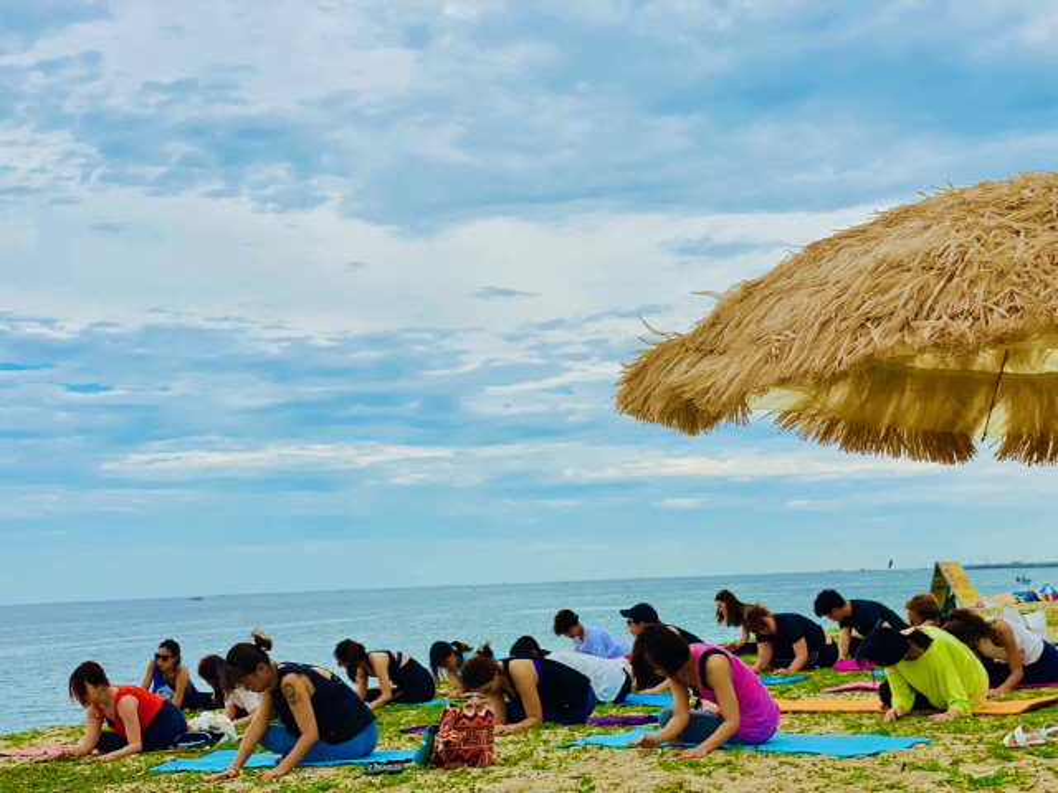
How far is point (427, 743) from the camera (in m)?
6.918
